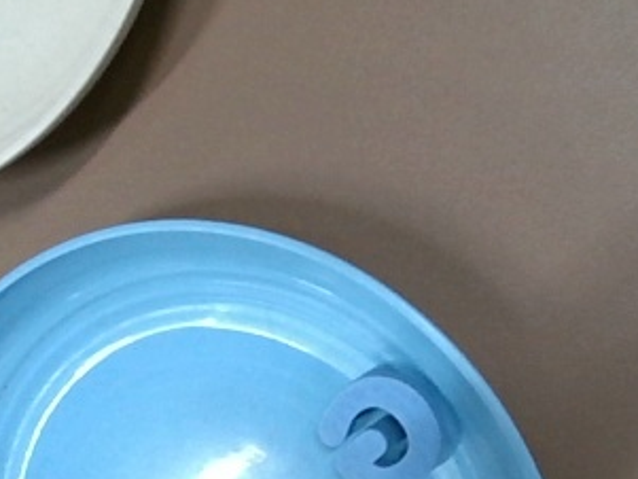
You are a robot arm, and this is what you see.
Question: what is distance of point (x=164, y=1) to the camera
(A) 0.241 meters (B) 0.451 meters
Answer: (A)

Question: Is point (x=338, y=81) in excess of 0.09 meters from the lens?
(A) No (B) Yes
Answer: (B)

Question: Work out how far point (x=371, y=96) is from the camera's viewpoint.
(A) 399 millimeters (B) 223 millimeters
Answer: (B)

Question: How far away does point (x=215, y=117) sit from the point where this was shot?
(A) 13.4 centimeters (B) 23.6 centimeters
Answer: (B)

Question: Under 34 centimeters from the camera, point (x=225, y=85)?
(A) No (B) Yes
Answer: (B)

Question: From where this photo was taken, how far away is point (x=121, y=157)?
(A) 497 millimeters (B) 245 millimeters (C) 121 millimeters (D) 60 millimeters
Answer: (B)

